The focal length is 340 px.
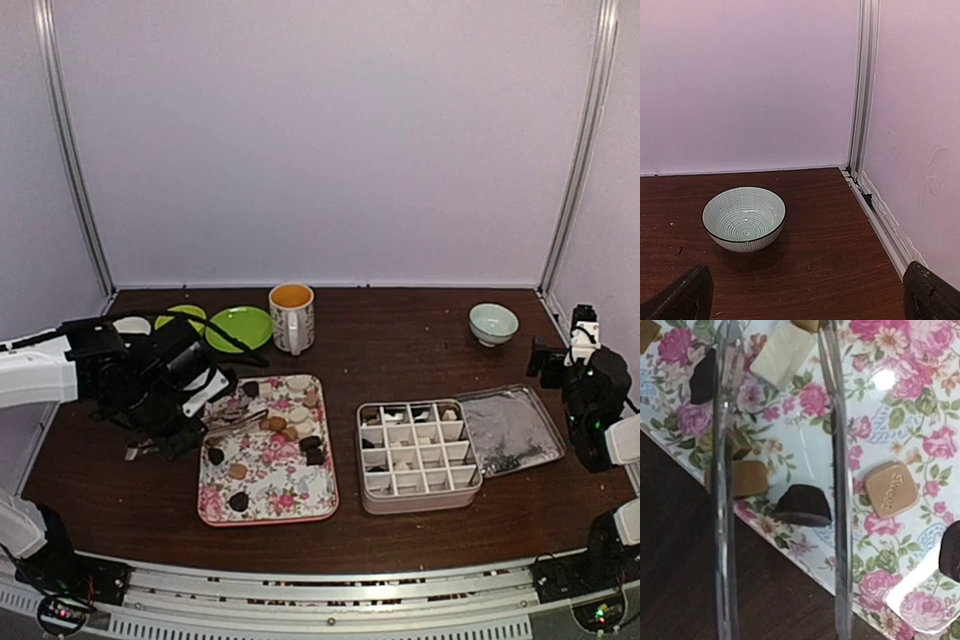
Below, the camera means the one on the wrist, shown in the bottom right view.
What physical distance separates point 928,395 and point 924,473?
42mm

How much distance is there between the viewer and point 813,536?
0.628 feet

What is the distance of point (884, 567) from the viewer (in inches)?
7.32

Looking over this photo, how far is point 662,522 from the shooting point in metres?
0.212

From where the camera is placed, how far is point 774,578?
20.3cm

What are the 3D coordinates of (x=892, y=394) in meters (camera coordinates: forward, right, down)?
(0.176, 0.050, -0.046)

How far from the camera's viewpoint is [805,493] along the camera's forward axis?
17.3 cm

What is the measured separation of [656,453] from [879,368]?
5.76 inches

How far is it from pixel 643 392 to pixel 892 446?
0.157 metres

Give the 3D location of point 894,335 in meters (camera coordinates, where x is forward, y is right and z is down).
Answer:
(0.173, 0.053, -0.079)

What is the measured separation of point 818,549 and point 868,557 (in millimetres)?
29

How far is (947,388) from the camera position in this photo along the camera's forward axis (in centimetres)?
17.1

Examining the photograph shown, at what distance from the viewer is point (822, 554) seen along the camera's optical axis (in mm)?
190

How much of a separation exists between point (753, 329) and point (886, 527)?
136mm

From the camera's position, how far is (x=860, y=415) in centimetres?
18.0

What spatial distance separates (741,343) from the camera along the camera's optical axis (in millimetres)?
187

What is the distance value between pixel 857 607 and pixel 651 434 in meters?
0.154

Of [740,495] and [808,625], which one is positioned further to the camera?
[808,625]

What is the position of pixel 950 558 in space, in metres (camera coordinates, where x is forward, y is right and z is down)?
(0.168, 0.081, 0.041)

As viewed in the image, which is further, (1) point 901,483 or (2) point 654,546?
(2) point 654,546
